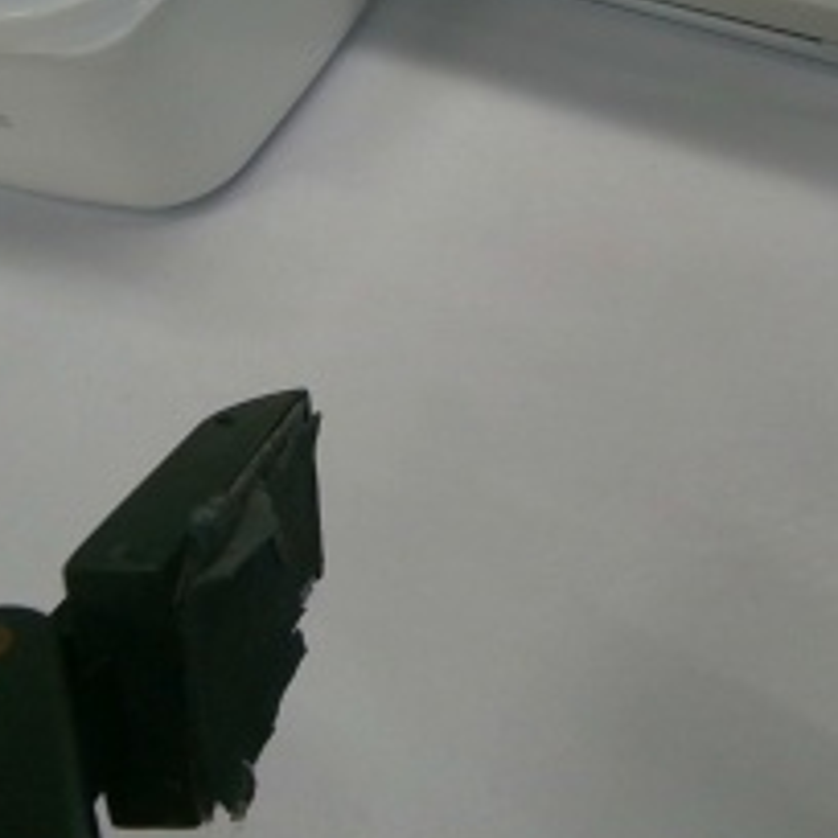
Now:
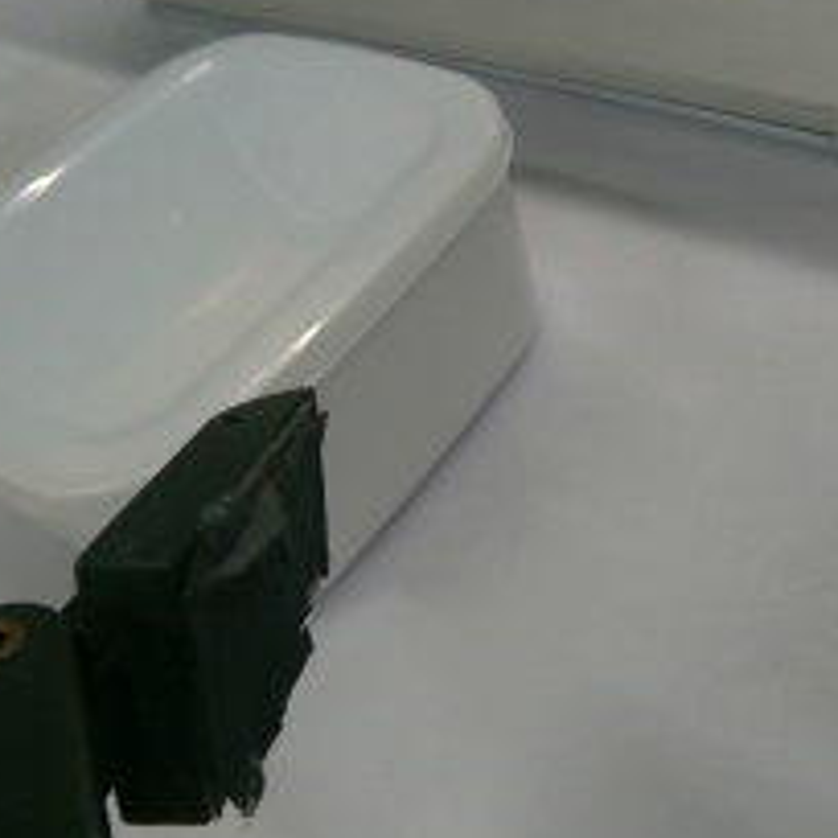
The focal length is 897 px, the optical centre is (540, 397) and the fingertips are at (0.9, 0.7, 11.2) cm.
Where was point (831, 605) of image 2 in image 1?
[815, 531]
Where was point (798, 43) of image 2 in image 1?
out of view
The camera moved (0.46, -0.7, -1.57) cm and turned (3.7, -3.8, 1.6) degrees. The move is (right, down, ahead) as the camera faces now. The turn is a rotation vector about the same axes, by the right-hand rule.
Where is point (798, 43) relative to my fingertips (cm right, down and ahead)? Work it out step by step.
Same point in image 1: out of view, so can't triangulate
Depth ≈ 26.4 cm
Right of the camera = (x - centre x) · depth / focal length = (798 - 540) · 26.4 / 897 = 7.6 cm
Down from the camera = (y - centre y) · depth / focal length = (43 - 397) · 26.4 / 897 = -10.4 cm
Offset = (right, down, depth) - fingertips = (7.6, -10.4, 26.4) - (0.9, 0.7, 11.2) = (6.7, -11.1, 15.2) cm
Between the fingers? no
